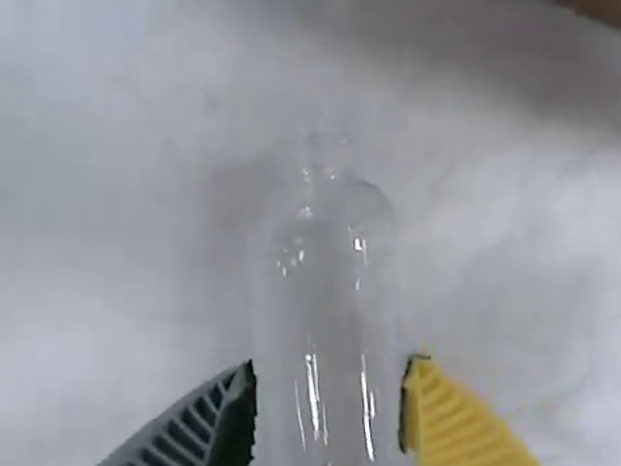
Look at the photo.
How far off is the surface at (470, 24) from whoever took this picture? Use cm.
That's 17.3 cm.
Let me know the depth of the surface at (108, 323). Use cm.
It's roughly 16.8 cm from the lens.
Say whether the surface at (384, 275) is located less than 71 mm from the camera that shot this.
no
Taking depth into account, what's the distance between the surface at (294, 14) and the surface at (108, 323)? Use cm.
9.9 cm or so.
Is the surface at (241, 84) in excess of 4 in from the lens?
yes
